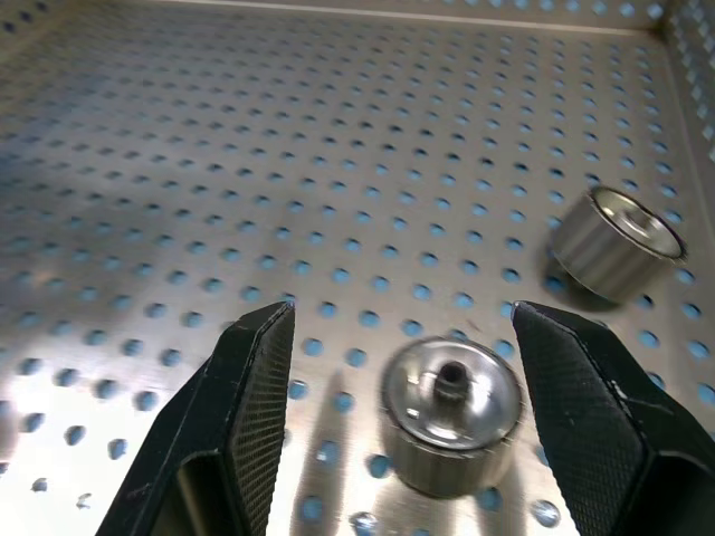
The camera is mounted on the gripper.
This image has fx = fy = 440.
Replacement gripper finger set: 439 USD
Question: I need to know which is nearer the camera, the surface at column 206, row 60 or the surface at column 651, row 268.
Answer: the surface at column 651, row 268

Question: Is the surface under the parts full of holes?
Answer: Yes, it's perforated with rows of small round holes.

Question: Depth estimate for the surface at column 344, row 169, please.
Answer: 222mm

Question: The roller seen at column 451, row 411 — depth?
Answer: 121mm

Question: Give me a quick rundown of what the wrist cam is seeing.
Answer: Two shiny metal cylindrical parts are on a perforated metal surface, one close to the camera and one further back on the right. Two black textured gripper fingers reach in from the bottom, on either side of the nearer part.

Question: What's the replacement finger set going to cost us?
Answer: The replacement gripper finger set costs 439 USD.

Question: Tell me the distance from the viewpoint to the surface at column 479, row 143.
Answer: 229mm

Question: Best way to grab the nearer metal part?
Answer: Squeeze gently on its outer sides.

